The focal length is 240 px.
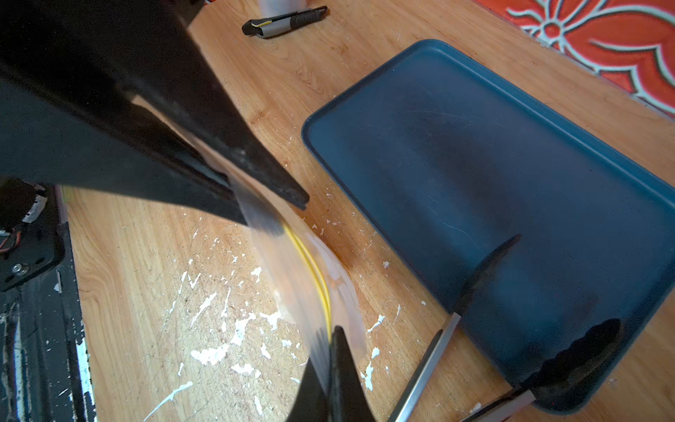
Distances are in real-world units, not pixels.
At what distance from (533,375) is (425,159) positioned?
22.1 centimetres

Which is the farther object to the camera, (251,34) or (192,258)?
(251,34)

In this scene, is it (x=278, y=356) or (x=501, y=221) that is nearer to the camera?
(x=278, y=356)

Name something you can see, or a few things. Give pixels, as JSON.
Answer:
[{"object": "yellow zip strip", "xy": [315, 270]}]

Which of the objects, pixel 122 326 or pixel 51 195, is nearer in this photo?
pixel 122 326

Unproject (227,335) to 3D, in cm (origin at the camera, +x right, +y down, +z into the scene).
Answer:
(-10.6, 12.4, 24.3)

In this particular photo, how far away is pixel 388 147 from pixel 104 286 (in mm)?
374

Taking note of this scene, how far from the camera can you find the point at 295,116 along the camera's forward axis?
0.35m

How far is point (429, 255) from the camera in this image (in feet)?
0.83

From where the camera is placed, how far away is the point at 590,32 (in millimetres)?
343

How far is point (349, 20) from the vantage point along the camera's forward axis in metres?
0.43

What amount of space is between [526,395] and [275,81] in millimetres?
454

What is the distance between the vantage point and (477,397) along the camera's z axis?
0.686 ft

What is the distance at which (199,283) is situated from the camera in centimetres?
26.6

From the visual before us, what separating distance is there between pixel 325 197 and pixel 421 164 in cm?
12.7

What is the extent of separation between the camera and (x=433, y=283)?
24.3 centimetres

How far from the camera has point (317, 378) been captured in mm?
69

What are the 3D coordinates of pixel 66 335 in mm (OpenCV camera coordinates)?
(-287, 132, 257)
